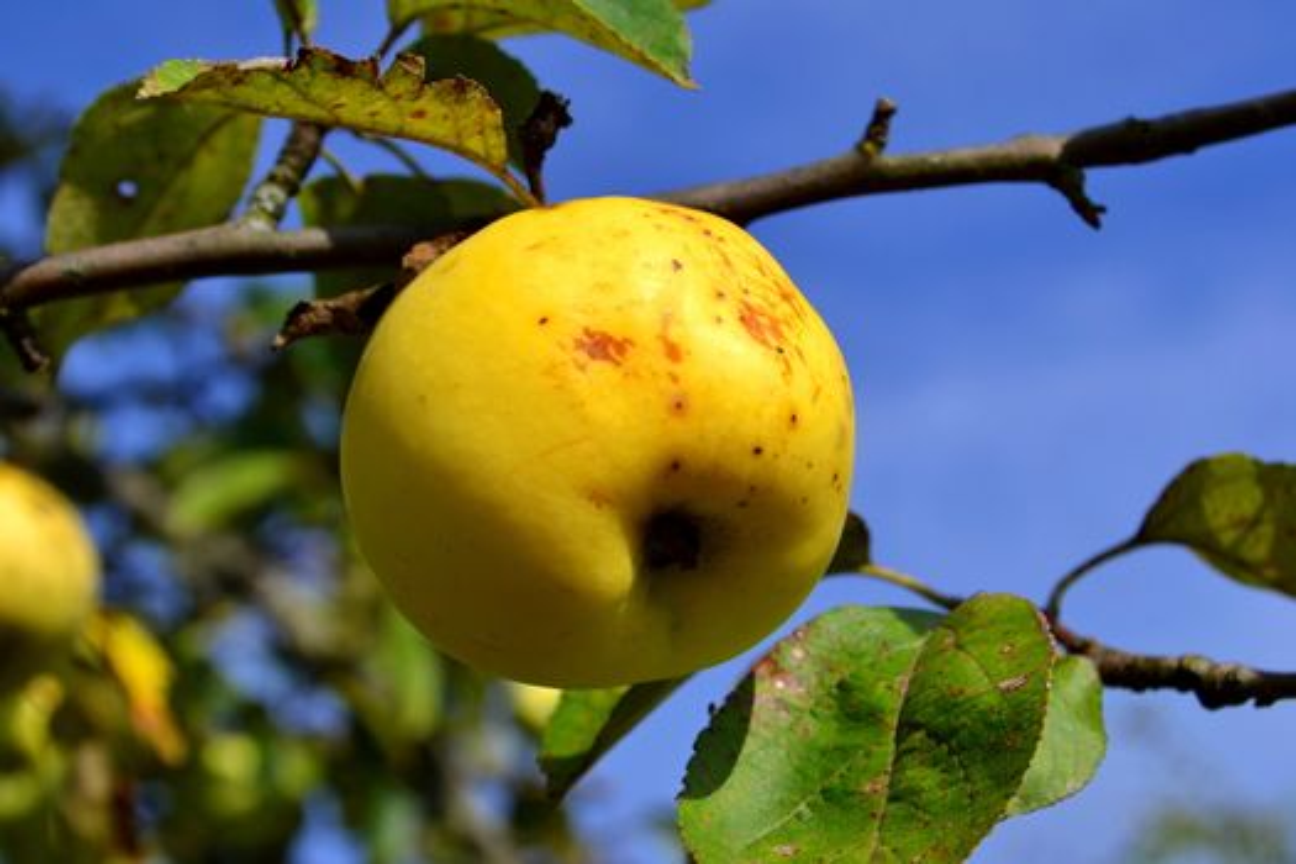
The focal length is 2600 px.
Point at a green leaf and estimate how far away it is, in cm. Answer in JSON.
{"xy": [351, 99], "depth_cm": 38.5}
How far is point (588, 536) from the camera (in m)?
0.349
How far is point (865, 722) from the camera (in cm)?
37.9
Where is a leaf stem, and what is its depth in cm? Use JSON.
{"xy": [1084, 571], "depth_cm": 46.6}
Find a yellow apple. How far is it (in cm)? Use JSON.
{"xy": [598, 445], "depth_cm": 34.6}
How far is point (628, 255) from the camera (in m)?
0.354
